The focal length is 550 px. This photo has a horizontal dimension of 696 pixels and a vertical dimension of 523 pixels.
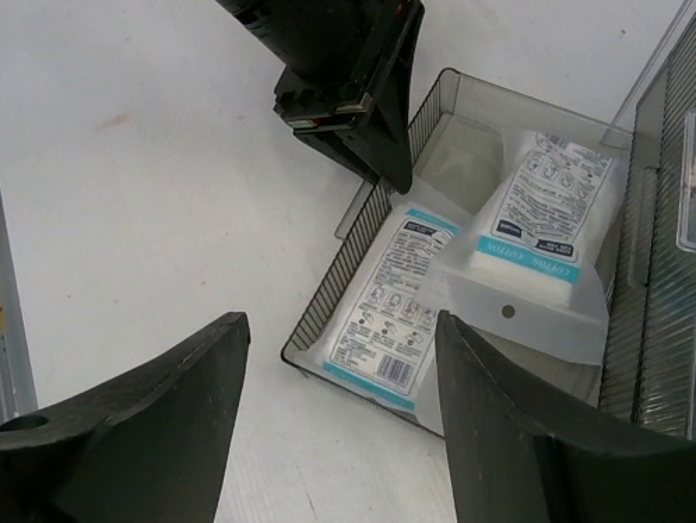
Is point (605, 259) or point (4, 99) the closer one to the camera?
point (605, 259)

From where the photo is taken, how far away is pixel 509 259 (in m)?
0.326

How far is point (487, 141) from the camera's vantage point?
1.405 feet

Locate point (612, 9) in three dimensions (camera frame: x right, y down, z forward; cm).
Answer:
(23.0, -21.9, 46.6)

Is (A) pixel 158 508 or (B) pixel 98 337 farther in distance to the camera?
(B) pixel 98 337

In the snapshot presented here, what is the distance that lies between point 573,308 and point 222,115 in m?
0.315

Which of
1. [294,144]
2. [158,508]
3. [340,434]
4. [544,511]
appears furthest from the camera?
[294,144]

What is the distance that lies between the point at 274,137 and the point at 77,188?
16.4cm

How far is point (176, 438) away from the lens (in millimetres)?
94

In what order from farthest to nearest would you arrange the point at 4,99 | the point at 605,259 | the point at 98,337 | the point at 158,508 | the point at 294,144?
the point at 4,99, the point at 294,144, the point at 98,337, the point at 605,259, the point at 158,508

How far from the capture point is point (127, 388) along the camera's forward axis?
9.2 cm

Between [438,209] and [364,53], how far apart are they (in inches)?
5.56

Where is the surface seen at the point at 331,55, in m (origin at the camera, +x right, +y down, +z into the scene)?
(-0.009, -0.117, 0.312)

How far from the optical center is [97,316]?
1.325ft

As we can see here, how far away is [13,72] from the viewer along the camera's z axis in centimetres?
49.8

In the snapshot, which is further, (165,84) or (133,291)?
(165,84)

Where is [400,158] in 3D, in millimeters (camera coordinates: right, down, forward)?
(35, -68, 361)

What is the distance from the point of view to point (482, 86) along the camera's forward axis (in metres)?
0.437

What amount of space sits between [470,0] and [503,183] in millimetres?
221

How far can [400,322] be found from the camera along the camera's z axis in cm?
33.0

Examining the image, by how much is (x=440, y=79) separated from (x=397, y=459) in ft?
0.931

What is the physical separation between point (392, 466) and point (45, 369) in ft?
0.831

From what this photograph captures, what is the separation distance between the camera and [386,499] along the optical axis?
341 mm
